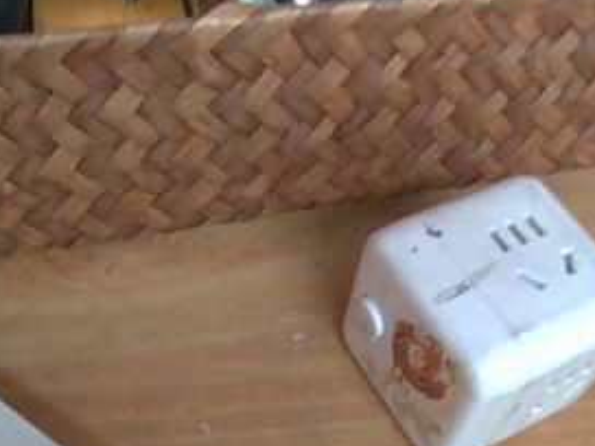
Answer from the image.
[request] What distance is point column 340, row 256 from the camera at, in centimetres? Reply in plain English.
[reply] That's 29.4 cm.
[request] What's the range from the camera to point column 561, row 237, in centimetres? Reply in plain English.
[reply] That's 23.3 cm.
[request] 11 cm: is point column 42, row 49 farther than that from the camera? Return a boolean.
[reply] true
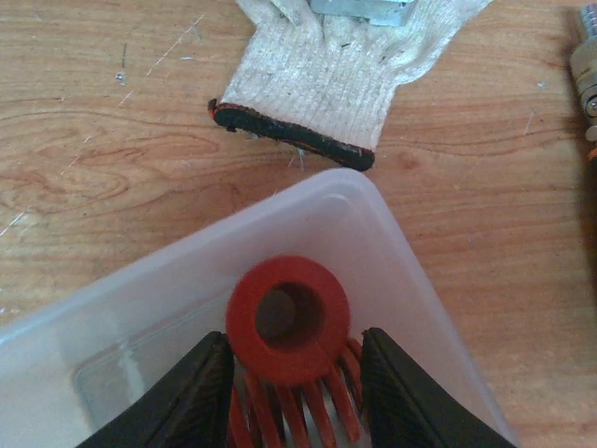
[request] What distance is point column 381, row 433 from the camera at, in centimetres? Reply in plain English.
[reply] That's 7.9 cm.
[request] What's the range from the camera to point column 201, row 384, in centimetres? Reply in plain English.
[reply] That's 6.9 cm.
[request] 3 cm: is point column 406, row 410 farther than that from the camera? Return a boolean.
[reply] true
